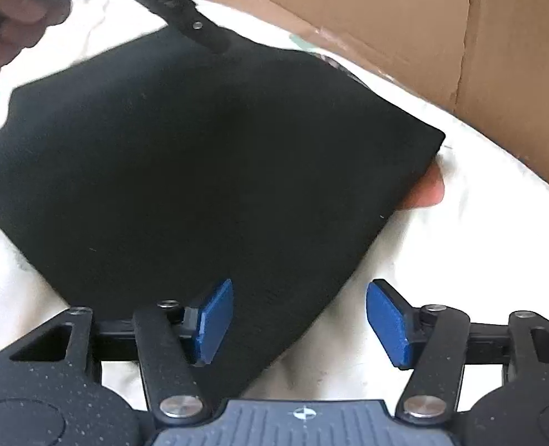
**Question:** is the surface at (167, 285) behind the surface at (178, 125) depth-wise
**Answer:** nope

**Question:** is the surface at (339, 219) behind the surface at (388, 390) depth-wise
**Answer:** yep

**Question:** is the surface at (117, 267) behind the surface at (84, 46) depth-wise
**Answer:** nope

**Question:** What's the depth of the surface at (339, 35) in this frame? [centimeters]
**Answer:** 45.8 centimetres

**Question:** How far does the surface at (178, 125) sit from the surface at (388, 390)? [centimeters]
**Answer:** 22.9 centimetres

